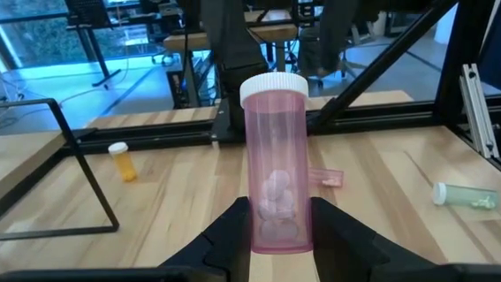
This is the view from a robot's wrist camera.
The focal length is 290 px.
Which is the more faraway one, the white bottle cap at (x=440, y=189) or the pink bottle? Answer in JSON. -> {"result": "white bottle cap"}
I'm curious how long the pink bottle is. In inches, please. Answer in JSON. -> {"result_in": 2.4}
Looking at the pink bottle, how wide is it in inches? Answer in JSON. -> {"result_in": 0.8}
